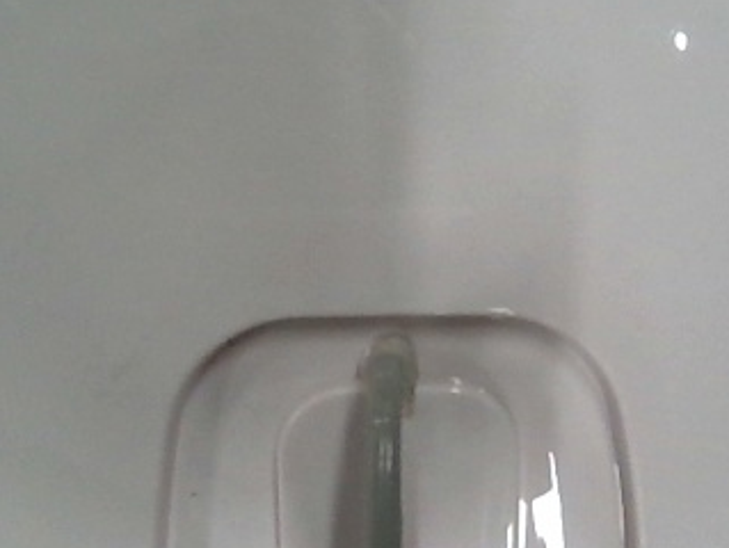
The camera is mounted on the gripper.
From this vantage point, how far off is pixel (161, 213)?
175 mm
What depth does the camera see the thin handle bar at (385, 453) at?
167 mm
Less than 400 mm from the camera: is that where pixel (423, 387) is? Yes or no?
yes
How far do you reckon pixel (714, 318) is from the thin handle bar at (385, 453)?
71 mm
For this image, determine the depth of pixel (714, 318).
172 mm
